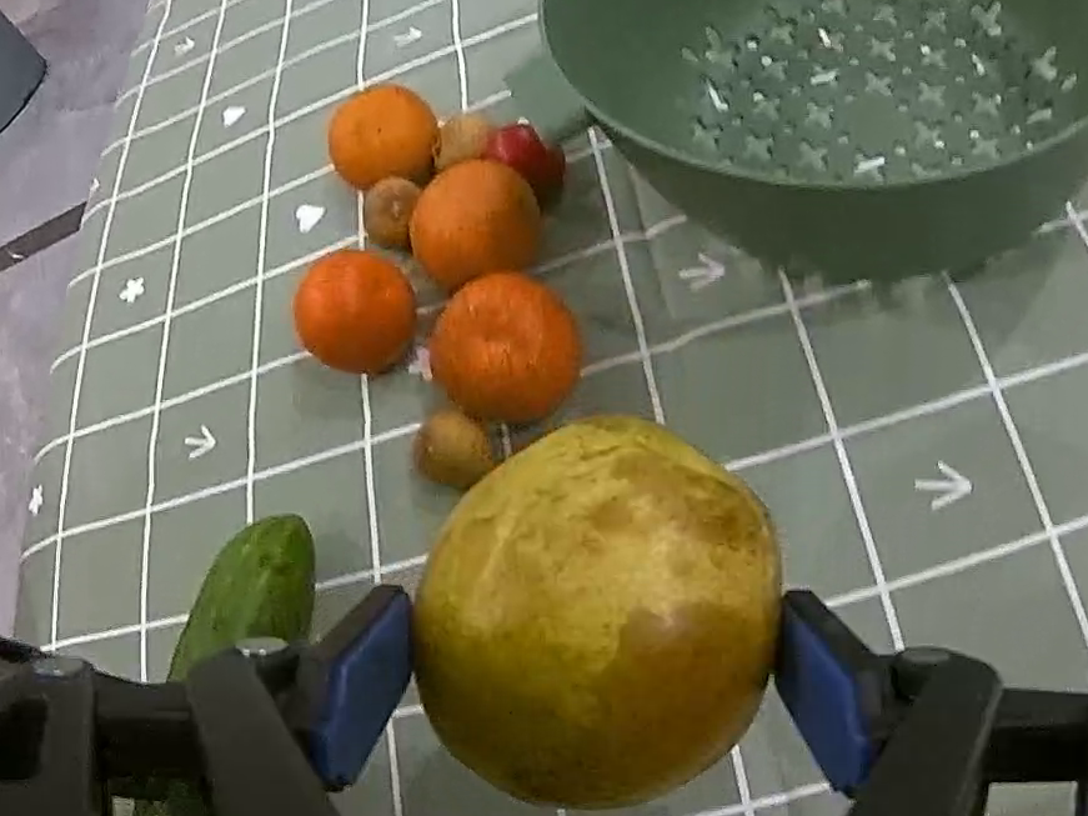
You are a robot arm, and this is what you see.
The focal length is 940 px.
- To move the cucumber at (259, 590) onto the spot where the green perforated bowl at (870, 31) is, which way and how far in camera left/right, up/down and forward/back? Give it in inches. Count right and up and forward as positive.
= 8.0, 7.7, 3.1
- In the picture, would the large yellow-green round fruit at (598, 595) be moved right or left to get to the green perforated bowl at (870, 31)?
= right
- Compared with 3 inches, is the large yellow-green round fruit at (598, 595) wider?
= no
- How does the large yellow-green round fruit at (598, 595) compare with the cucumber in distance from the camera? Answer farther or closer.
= closer
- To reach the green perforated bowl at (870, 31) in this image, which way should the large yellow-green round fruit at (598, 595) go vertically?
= up
